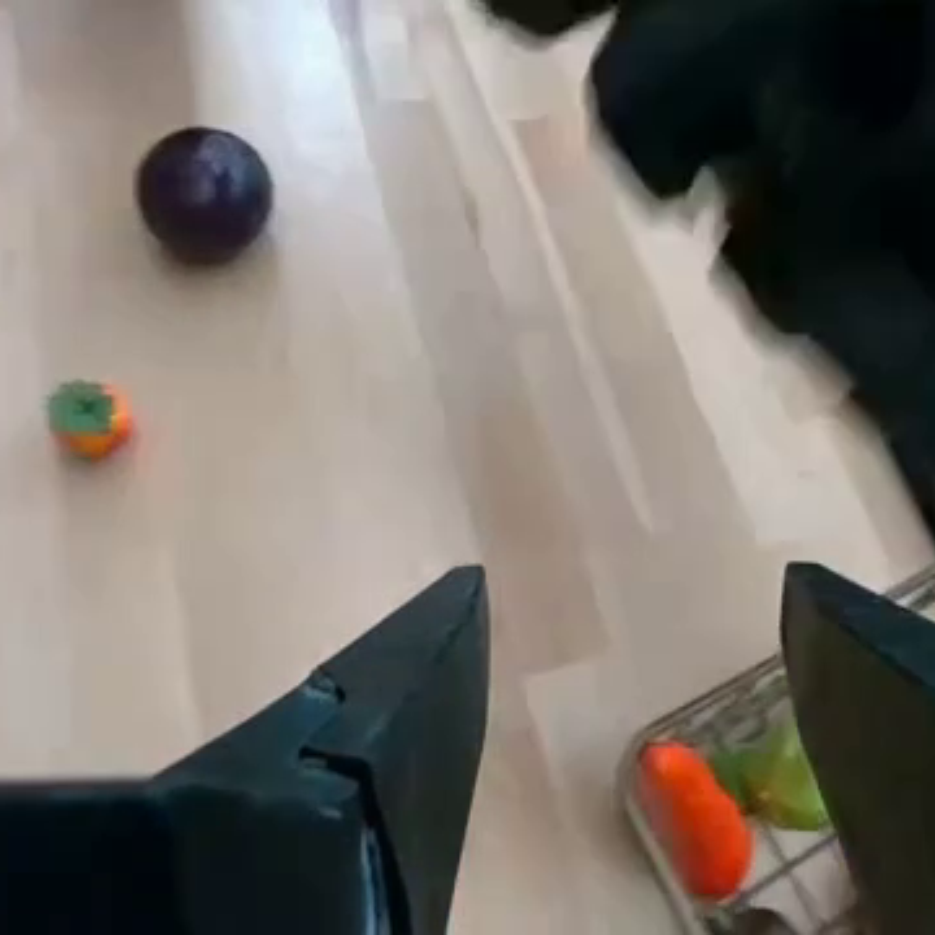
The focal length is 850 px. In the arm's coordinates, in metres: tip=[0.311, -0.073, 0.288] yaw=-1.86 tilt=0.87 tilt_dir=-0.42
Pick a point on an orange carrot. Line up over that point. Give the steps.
Orange carrot: at (689, 806)
Spot straight below the gripper: (463, 831)
Error right in the image ≈ 0.066 m
Error up in the image ≈ -0.001 m
Image right, in the arm's axes = (cos(yaw), sin(yaw)) = (cos(-1.86), sin(-1.86)) = (-0.285, -0.958)
Image up, in the arm's axes = (-sin(yaw), cos(yaw)) = (0.958, -0.285)
Move = error right × image right + error up × image up = 0.066 × (-0.285, -0.958) + (-0.001) × (0.958, -0.285) = (-0.020, -0.063) m
Target = tip + move = (0.311, -0.073) + (-0.020, -0.063) = (0.291, -0.136) m
Length of the move = √((-0.020)² + (-0.063)²) = 0.066 m
Lined up already (within 0.02 m)? 0.066 ≥ 0.02, so no
